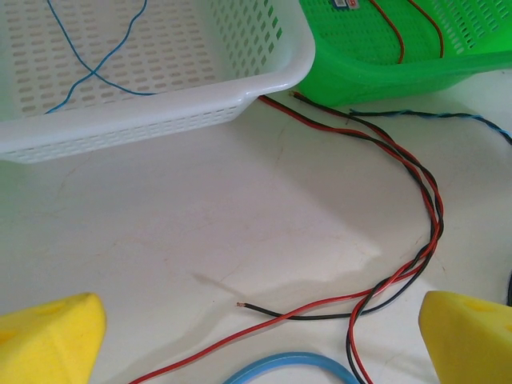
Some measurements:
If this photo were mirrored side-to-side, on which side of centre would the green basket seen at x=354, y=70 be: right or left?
Left.
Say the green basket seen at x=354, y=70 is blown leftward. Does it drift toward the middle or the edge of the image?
The middle.
